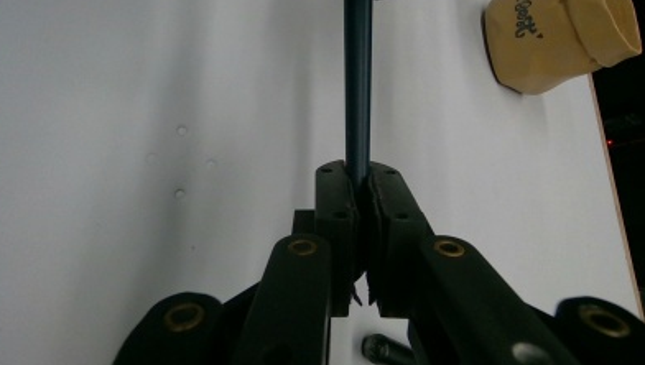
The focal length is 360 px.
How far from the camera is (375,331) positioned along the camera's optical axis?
154 millimetres

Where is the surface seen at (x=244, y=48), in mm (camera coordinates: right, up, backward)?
(-32, 54, -144)

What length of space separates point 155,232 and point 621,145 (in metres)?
2.115

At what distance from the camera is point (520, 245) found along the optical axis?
0.800 ft

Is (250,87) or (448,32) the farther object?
(448,32)

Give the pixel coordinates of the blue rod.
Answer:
[357, 81]

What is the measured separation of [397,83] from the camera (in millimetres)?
200

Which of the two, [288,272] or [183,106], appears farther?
[183,106]

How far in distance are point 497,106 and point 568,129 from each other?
0.435 ft

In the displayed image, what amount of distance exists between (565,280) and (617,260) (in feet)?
0.435

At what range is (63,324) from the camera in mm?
95

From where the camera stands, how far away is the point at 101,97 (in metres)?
0.110

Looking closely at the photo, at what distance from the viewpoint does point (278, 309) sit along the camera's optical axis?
55mm

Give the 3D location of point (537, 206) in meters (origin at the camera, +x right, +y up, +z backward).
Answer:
(0.163, -0.018, -0.270)

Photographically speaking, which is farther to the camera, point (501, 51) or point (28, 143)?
point (501, 51)

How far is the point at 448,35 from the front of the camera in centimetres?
24.5

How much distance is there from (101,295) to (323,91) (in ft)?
0.382

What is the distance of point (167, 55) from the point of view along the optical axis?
12.5cm
